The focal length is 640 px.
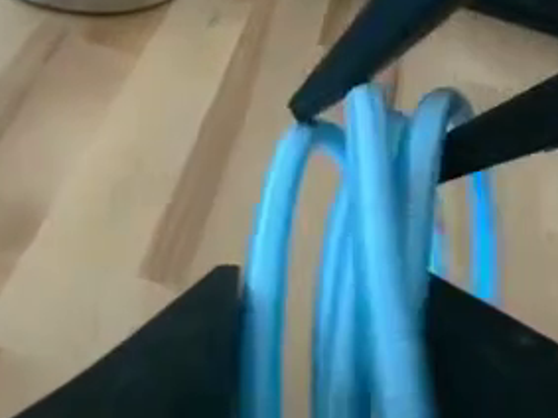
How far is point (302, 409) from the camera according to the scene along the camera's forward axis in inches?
9.28

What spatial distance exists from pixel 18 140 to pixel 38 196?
3.3cm

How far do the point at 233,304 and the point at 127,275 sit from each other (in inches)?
6.68

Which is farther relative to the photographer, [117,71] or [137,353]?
[117,71]

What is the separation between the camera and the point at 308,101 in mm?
131

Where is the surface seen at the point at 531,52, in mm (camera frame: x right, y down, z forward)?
(167, -104, 420)

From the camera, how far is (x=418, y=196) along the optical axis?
10.3 centimetres

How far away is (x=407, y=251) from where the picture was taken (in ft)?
0.319

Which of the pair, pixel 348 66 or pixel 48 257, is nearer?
pixel 348 66

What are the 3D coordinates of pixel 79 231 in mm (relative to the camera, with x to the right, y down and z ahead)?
(-82, 9, 260)

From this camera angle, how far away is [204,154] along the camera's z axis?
0.991 feet

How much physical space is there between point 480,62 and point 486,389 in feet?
1.174

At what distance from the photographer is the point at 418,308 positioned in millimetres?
93

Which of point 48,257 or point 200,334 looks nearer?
point 200,334

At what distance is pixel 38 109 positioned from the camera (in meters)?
0.296

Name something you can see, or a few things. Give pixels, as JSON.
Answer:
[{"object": "cable", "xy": [349, 200]}, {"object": "coil", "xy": [332, 316]}]

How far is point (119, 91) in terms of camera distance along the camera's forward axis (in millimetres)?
315

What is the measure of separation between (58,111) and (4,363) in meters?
0.127
